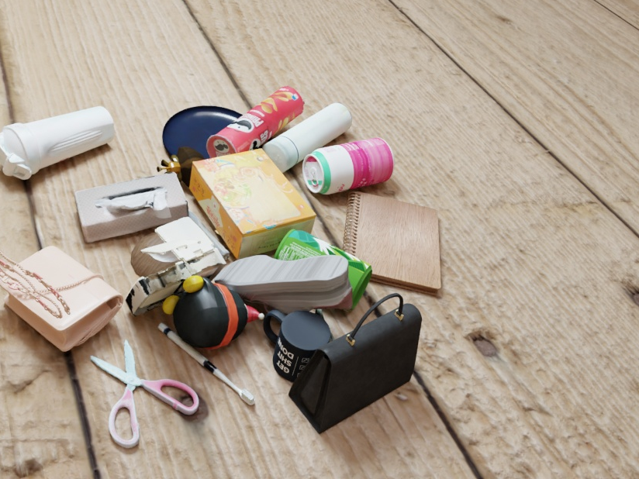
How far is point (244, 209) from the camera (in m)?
1.201
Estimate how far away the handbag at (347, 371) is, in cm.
96.5
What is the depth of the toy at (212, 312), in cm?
104.0
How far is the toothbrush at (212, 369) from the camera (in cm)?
101.8
